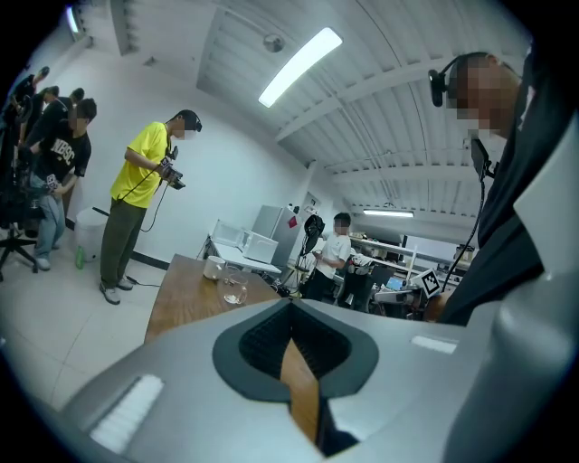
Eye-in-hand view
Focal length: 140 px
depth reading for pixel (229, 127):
176 cm.
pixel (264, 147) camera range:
216 cm.
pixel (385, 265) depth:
278 cm.
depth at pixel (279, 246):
192 cm.
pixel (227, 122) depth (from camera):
172 cm.
